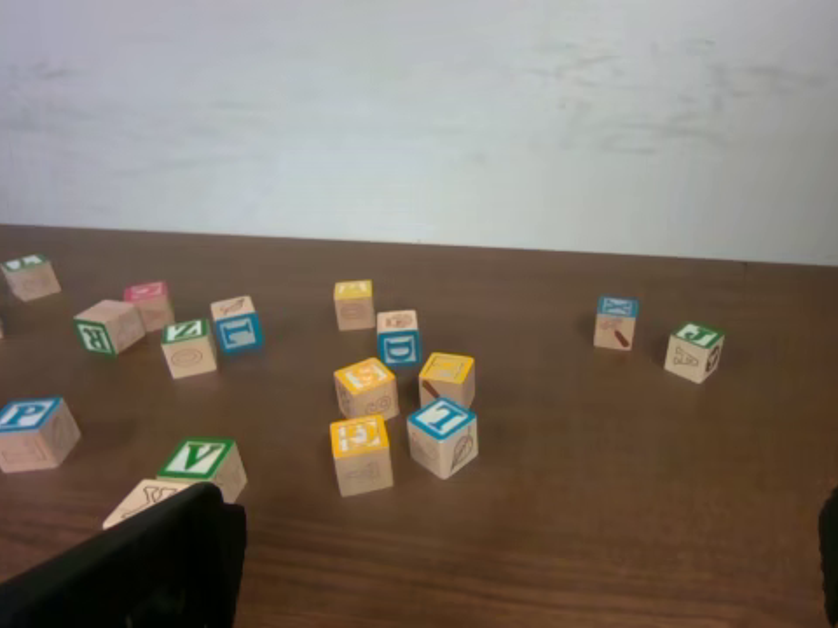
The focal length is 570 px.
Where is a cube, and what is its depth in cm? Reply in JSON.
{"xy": [30, 436], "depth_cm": 32.2}
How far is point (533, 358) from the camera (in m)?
0.447
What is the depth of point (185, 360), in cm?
41.2
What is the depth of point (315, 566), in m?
0.282
